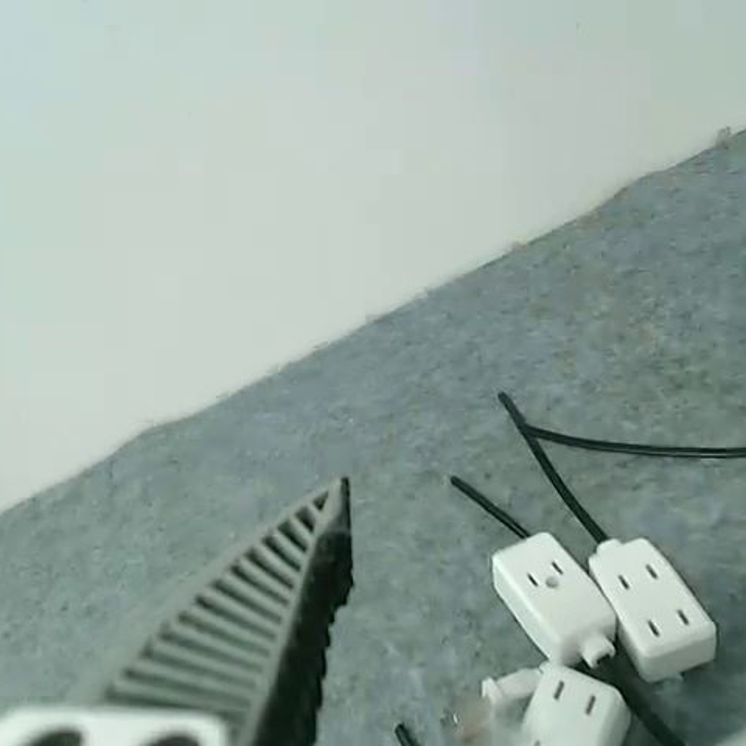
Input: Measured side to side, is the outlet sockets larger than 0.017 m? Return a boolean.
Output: True
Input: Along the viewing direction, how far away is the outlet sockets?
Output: 0.273 m.
